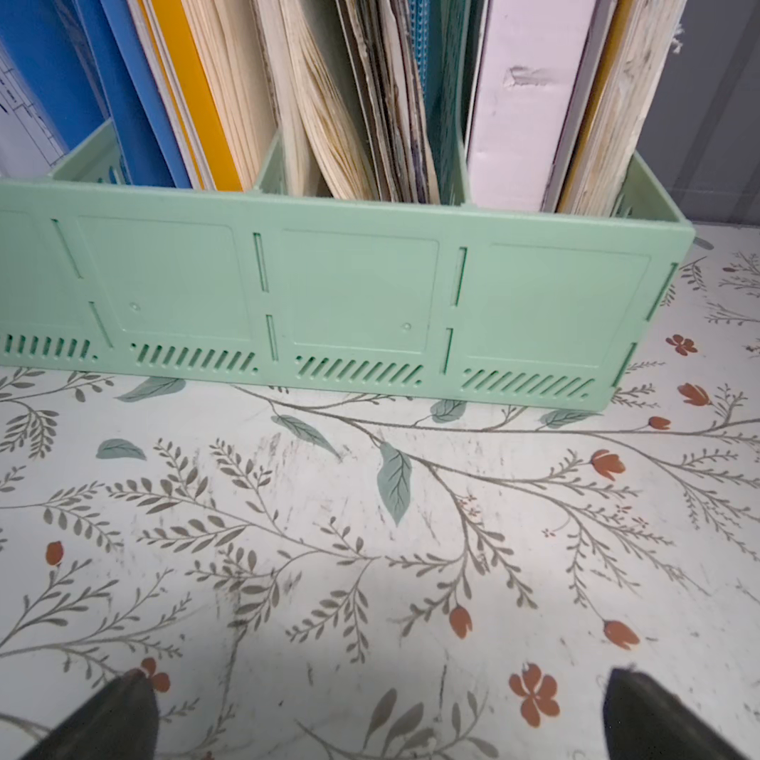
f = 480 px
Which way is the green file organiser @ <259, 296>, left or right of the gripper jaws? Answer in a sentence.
The green file organiser @ <259, 296> is positioned to the gripper's left.
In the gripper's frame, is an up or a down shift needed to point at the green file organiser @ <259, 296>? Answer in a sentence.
In the end effector's frame, pointing straight at the green file organiser @ <259, 296> requires the gripper to move up.
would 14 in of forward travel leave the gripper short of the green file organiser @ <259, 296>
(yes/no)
no
